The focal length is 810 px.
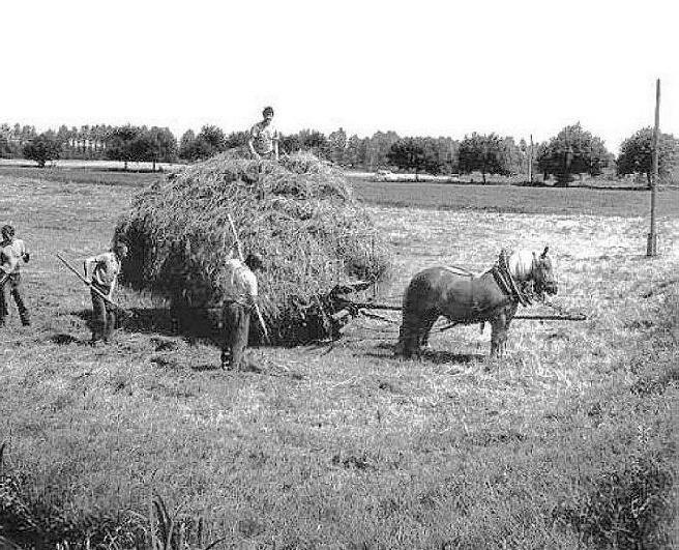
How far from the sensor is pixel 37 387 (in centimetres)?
1057

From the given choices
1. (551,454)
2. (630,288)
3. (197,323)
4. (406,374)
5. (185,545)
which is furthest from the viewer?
(630,288)

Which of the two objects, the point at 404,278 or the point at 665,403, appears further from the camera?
the point at 404,278

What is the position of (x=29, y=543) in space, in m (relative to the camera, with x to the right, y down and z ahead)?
(-2.89, 2.50, 7.57)

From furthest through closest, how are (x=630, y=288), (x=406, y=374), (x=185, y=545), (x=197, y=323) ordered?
1. (x=630, y=288)
2. (x=197, y=323)
3. (x=406, y=374)
4. (x=185, y=545)

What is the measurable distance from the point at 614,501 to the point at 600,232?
3169 centimetres

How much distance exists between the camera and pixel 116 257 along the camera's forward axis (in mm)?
13859

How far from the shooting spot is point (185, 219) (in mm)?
13484

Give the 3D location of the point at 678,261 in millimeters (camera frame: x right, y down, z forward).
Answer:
(10657, -423, 25500)

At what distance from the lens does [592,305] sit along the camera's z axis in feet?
58.9

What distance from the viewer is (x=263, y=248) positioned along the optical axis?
12797 mm

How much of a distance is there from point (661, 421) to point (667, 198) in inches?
2402

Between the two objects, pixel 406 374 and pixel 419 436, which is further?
pixel 406 374

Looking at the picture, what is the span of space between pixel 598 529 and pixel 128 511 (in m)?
3.86

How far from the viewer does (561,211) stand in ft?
156

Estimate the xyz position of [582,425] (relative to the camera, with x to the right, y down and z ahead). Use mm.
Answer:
(2647, 1636, 8844)

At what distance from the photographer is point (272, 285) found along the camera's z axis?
499 inches

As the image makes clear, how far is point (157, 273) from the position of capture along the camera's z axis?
45.5 ft

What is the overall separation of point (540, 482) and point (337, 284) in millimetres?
6486

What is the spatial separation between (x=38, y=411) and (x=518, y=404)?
5.80m

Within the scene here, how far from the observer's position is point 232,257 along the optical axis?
40.5ft

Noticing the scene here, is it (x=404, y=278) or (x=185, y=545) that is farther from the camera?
(x=404, y=278)

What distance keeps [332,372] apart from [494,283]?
9.11 ft
